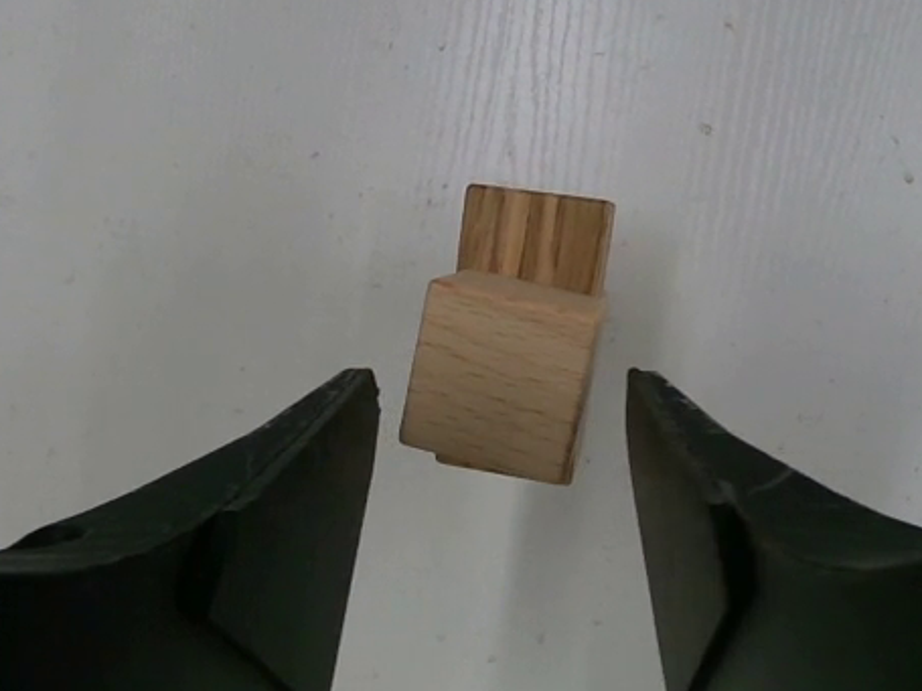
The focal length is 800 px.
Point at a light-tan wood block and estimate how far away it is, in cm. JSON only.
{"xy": [505, 341], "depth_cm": 13.0}
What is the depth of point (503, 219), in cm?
16.0
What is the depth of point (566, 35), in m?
0.26
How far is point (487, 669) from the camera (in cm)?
28.4
